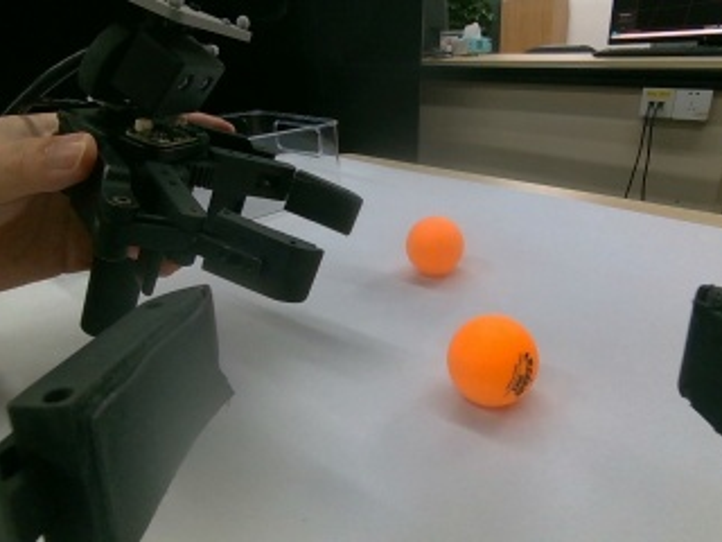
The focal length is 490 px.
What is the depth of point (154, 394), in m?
0.071
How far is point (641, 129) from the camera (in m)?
1.429
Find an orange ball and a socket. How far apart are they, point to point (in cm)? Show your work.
Orange ball: at (492, 353), depth: about 20.1 cm
Socket: at (662, 95), depth: about 133.4 cm
Difference in the image plane: about 84.5 cm
Depth difference = 133.4 - 20.1 = 113.3 cm
Total distance = sqrt(difference in the image plane^2 + depth difference^2) = sqrt(84.5^2 + 113.3^2) = 141.3 cm
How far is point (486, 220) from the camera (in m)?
0.439
